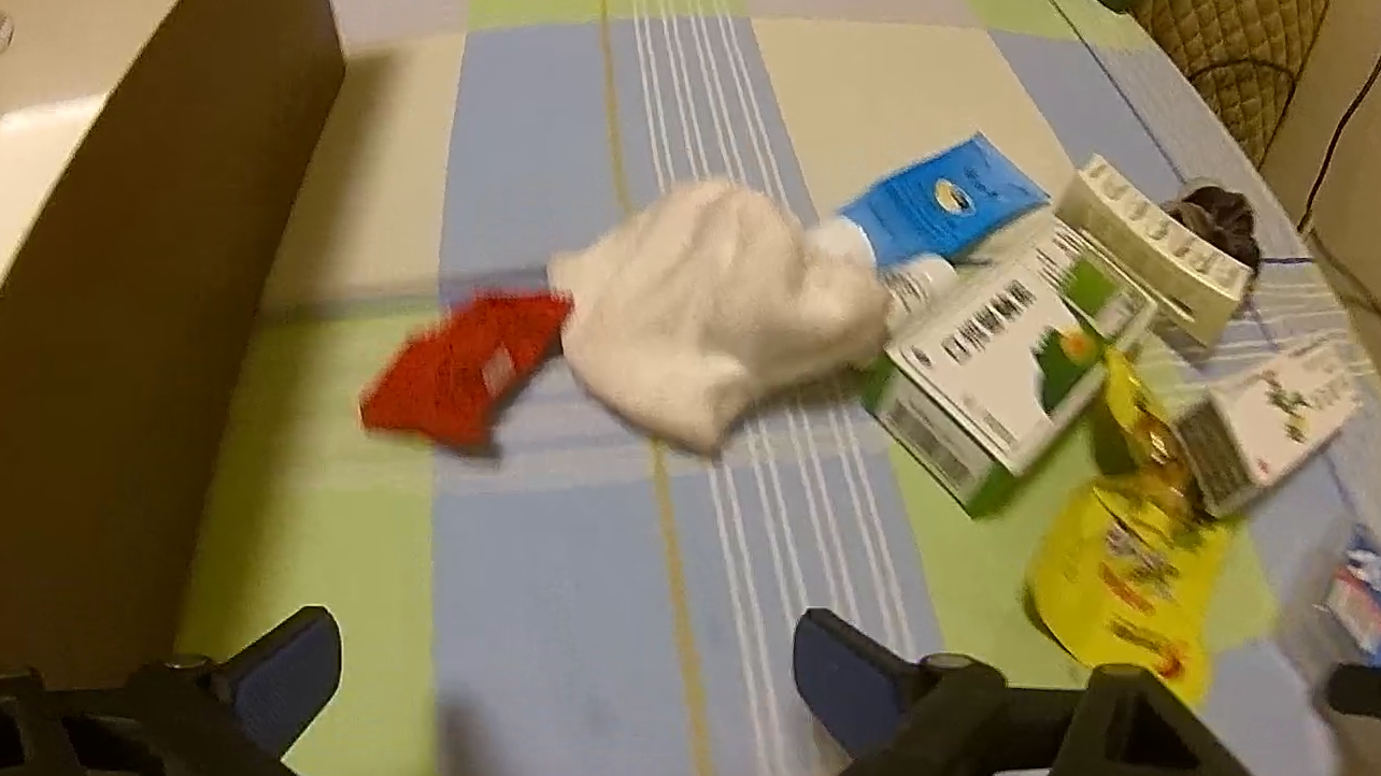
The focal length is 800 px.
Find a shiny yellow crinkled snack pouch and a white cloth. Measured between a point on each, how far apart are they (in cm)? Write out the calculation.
Shiny yellow crinkled snack pouch: pixel (1124, 574), depth ≈ 20.5 cm
White cloth: pixel (706, 302), depth ≈ 22.5 cm
Difference across the image ≈ 15.8 cm
Depth difference = 22.5 - 20.5 = 2.0 cm
Straight-line distance = sqrt(difference across the image^2 + depth difference^2) = sqrt(15.8^2 + 2.0^2) = 15.9 cm
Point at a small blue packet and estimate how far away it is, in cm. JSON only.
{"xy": [951, 200], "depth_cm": 28.8}
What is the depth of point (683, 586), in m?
0.221
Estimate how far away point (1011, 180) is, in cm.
29.8
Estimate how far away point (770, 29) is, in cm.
36.0
